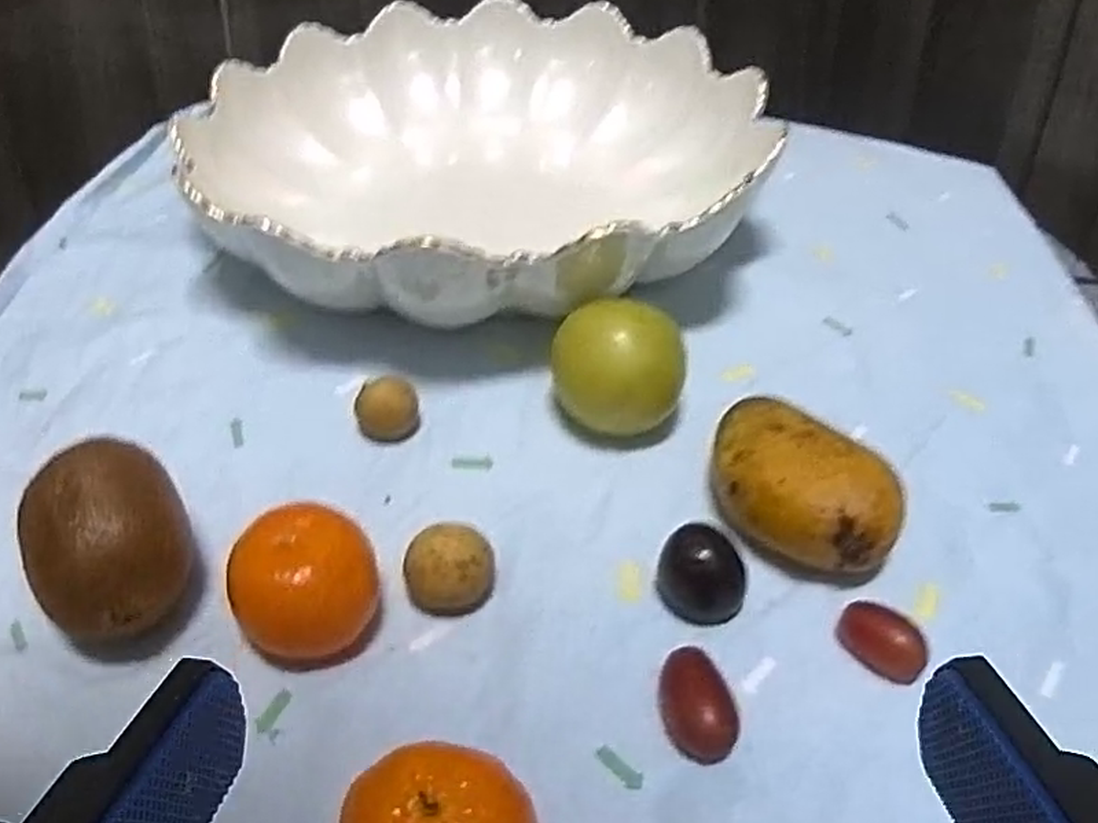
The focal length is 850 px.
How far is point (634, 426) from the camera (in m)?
0.291
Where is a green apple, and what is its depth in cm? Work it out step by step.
Pixel: (620, 368)
Endpoints: (618, 297), (618, 443)
Size in the image = 443 - 297 = 146 px
Real size ≈ 5.0 cm
Distance = focal length × real size / size in the image = 850 × 5.0 / 146 = 29.1 cm
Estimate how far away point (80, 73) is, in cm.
50.9
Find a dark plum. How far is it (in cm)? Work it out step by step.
Pixel: (700, 570)
Endpoints: (701, 522), (701, 625)
Size in the image = 625 - 522 = 103 px
Real size ≈ 3.0 cm
Distance = focal length × real size / size in the image = 850 × 3.0 / 103 = 24.8 cm
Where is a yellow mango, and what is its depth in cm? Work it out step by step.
Pixel: (805, 488)
Endpoints: (766, 558), (836, 429)
Size in the image = √((836 - 766)² + (558 - 429)²) = 147 px
Real size ≈ 4.6 cm
Distance = focal length × real size / size in the image = 850 × 4.6 / 147 = 26.6 cm
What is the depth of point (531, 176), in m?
0.434
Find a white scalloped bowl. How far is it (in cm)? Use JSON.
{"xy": [473, 162], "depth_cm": 44.4}
